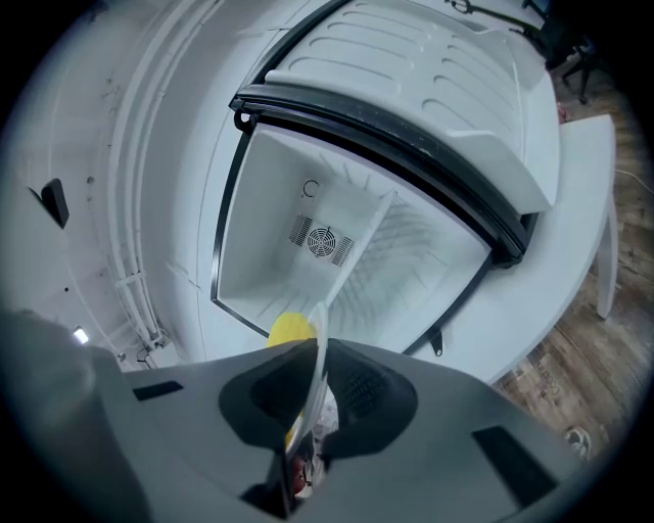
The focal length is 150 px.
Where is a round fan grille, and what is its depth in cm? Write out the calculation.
Pixel: (321, 240)
Edges: (311, 232), (331, 252)
Span in the image = sqrt((331 - 311)^2 + (252 - 232)^2) = 28 px
Physical span: about 8.1 cm
Depth = focal length * physical span / span in the image = 150 * 8.1 / 28 = 43.4 cm
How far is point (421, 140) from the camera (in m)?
0.112
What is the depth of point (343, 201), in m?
0.388
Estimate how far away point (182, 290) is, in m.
1.502
